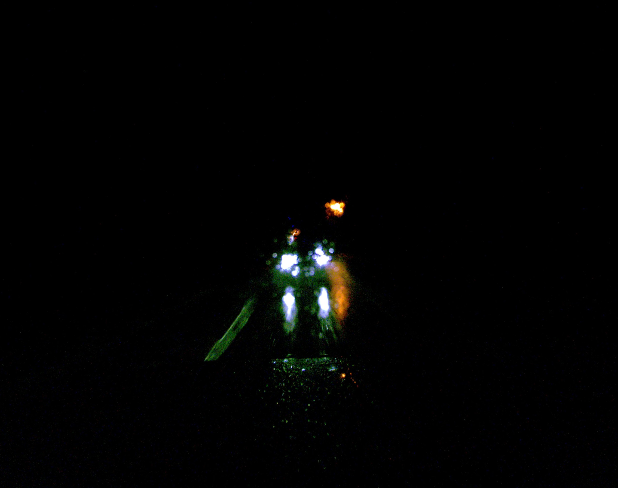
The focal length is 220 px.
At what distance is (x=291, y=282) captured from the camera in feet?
29.7

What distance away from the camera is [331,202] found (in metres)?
34.0

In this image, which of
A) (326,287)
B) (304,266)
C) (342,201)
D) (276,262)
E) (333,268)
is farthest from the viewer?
(342,201)

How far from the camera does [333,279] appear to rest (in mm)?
9570

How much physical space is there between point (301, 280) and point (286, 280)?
2.13 ft

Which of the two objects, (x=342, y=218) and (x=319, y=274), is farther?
(x=342, y=218)

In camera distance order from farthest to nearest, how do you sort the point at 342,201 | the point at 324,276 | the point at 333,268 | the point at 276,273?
the point at 342,201, the point at 333,268, the point at 276,273, the point at 324,276

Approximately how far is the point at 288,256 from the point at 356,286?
11.6 ft

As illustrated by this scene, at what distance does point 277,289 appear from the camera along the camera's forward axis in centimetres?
813

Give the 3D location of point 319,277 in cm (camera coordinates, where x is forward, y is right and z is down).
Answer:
(914, 39, 133)

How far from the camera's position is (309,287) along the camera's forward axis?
9431 millimetres

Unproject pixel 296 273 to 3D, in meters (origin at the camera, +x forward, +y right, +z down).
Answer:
(8.98, -0.58, 1.13)

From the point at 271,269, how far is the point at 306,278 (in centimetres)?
542

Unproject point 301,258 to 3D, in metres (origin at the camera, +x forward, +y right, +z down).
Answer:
(9.44, -0.38, 0.54)

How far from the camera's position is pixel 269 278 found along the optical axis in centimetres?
1080

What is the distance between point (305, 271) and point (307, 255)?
109 centimetres

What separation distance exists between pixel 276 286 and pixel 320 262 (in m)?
2.33

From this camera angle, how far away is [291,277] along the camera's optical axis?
9.05 metres

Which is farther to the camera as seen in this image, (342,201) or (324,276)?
(342,201)

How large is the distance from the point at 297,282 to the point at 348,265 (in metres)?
6.80

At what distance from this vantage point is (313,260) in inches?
383

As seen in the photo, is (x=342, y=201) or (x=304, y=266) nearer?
(x=304, y=266)

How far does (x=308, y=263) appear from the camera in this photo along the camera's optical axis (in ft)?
29.7
